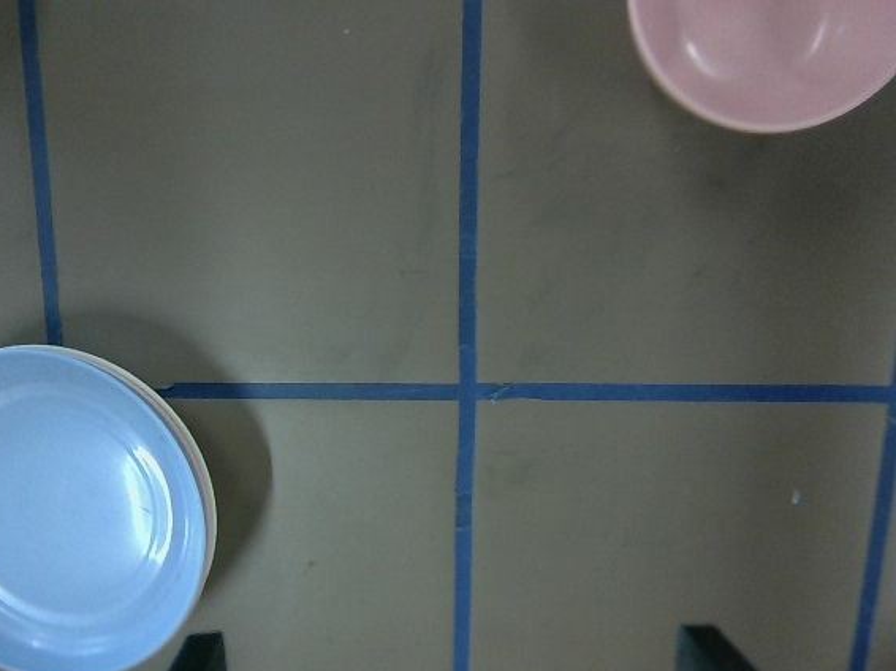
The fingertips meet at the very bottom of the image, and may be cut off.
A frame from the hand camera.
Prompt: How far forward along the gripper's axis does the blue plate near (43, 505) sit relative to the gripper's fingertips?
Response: 29 centimetres along the approach axis.

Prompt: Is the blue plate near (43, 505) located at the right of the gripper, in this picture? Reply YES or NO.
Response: NO

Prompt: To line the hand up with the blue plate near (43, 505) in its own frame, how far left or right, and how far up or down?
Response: Go 23 centimetres to the left and 5 centimetres down.

